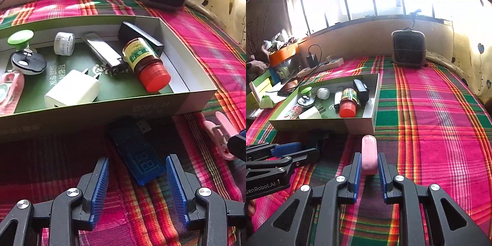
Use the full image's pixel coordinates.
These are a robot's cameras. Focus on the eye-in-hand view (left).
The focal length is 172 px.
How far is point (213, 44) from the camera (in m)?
0.304
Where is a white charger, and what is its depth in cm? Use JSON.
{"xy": [73, 92], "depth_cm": 13.0}
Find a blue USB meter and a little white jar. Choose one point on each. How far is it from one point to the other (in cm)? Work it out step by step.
Blue USB meter: at (137, 151), depth ≈ 12.4 cm
Little white jar: at (64, 43), depth ≈ 16.8 cm
Offset across the image ≈ 13.3 cm
Depth offset = 16.8 − 12.4 = 4.4 cm
Straight-line distance = √(offset across the image² + depth offset²) = √(13.3² + 4.4²) = 14.0 cm
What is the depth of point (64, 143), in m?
0.129
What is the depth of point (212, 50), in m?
0.285
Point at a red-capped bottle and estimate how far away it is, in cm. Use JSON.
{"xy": [147, 62], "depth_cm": 16.3}
